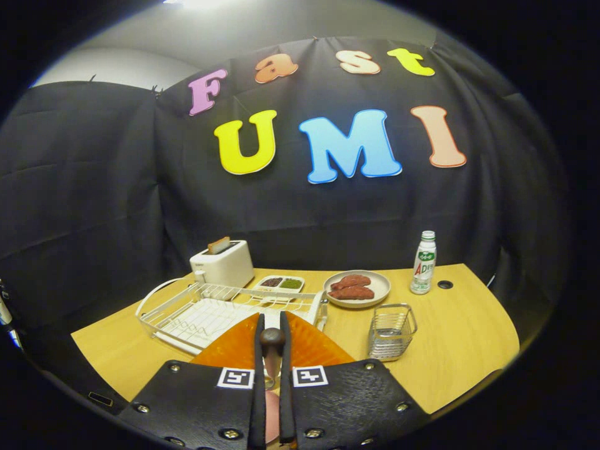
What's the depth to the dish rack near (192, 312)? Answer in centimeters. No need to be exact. 46 centimetres
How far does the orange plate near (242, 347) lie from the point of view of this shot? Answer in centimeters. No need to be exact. 9 centimetres
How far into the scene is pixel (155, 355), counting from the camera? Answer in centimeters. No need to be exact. 28 centimetres
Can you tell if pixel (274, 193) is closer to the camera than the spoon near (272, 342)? No
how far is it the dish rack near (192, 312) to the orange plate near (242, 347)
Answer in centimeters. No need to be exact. 50 centimetres
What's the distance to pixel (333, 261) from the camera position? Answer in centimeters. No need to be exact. 78 centimetres
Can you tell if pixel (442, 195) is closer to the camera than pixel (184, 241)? Yes
